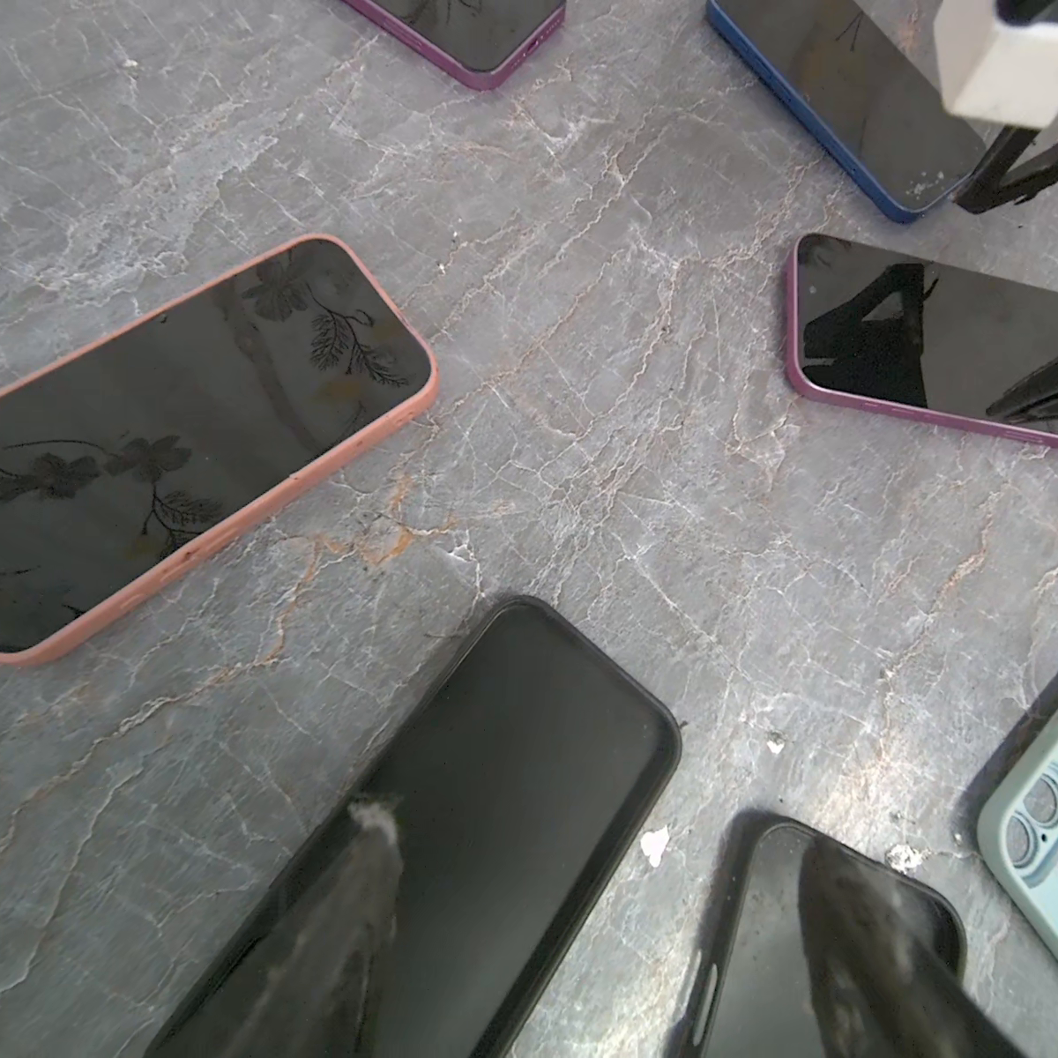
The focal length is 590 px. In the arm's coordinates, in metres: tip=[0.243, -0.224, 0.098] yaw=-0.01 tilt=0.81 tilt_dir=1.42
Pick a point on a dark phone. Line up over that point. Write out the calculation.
Dark phone: at (511, 778)
Where the gripper would land: (547, 806)
Error right in the image ≈ -0.011 m
Error up in the image ≈ 0.007 m
Image right, in the arm's axes = (cos(yaw), sin(yaw)) = (cos(-0.01), sin(-0.01)) = (1.000, -0.010)
Image up, in the arm's axes = (-sin(yaw), cos(yaw)) = (0.010, 1.000)
Move = error right × image right + error up × image up = -0.011 × (1.000, -0.010) + 0.007 × (0.010, 1.000) = (-0.011, 0.007) m
Goal = tip + move = (0.243, -0.224) + (-0.011, 0.007) = (0.232, -0.217) m
Distance to move = √((-0.011)² + 0.007²) = 0.013 m
Lined up before the move (within 0.02 m)? 0.013 < 0.02, so yes
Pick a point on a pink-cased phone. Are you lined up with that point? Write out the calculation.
Pink-cased phone: at (154, 448)
Where the gripper would land: (547, 806)
Error right in the image ≈ -0.125 m
Error up in the image ≈ 0.098 m
Image right, in the arm's axes = (cos(yaw), sin(yaw)) = (cos(-0.01), sin(-0.01)) = (1.000, -0.010)
Image up, in the arm's axes = (-sin(yaw), cos(yaw)) = (0.010, 1.000)
Move = error right × image right + error up × image up = -0.125 × (1.000, -0.010) + 0.098 × (0.010, 1.000) = (-0.124, 0.099) m
Goal = tip + move = (0.243, -0.224) + (-0.124, 0.099) = (0.119, -0.125) m
Distance to move = √((-0.124)² + 0.099²) = 0.159 m
Lined up (within 0.02 m)? 0.159 ≥ 0.02, so no
